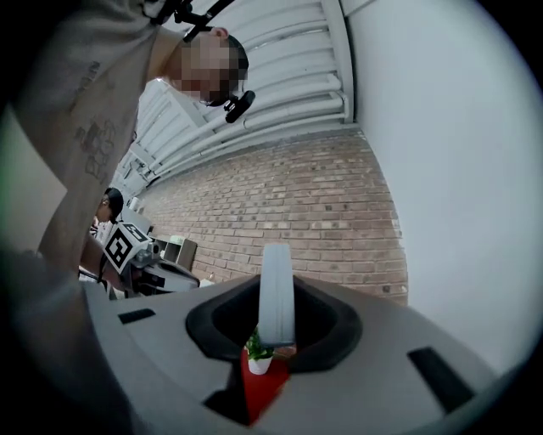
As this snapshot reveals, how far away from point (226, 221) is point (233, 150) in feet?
3.625

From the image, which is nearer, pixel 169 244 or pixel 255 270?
pixel 255 270

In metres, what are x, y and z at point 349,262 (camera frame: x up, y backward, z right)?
(-0.267, -0.591, 0.394)

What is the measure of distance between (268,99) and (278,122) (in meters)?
0.289

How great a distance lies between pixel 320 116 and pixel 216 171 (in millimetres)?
1327

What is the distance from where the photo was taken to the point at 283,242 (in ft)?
2.536

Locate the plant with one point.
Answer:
(256, 352)

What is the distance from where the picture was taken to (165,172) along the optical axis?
2.366 meters

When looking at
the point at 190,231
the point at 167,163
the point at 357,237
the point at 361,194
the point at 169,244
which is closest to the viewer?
the point at 357,237

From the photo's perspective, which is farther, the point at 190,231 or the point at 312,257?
the point at 190,231

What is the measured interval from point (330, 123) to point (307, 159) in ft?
2.035

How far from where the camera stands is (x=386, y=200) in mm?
656

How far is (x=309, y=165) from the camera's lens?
3.297ft

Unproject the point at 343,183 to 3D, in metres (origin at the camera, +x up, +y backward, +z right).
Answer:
(0.200, -0.820, 0.475)

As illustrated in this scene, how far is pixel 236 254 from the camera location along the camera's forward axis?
33.20 inches

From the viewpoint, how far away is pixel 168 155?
1683 millimetres

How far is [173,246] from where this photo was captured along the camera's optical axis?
100.1 cm

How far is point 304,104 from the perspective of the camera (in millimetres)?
955
